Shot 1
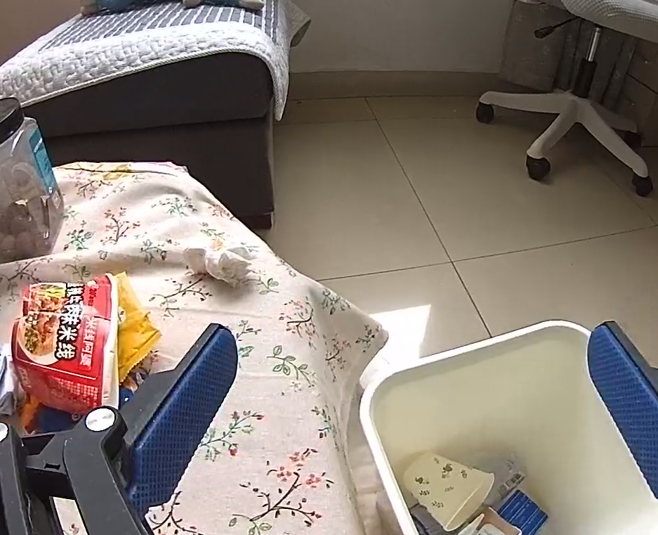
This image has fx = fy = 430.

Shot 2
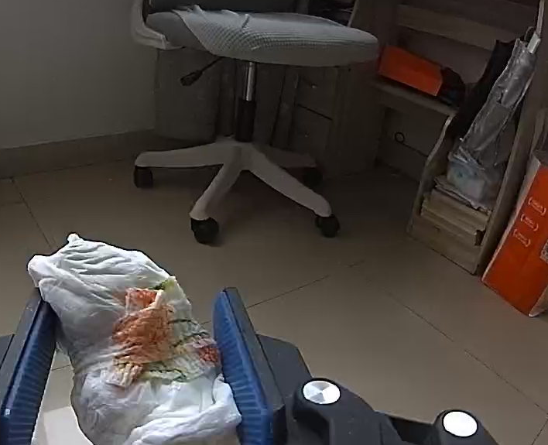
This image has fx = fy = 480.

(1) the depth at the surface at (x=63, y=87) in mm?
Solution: Approx. 1213 mm.
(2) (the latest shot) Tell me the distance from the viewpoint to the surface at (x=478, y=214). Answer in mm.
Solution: Approx. 1146 mm.
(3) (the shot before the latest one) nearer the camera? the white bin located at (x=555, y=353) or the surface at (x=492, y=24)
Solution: The white bin located at (x=555, y=353).
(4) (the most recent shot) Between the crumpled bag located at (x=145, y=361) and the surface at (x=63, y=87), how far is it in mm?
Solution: Approx. 1315 mm.
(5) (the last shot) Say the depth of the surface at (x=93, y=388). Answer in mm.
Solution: Approx. 89 mm.
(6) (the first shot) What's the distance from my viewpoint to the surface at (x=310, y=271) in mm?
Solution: Approx. 778 mm.
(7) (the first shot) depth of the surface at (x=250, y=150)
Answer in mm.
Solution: Approx. 708 mm.
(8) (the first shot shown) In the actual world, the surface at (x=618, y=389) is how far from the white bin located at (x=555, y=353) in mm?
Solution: Approx. 314 mm.
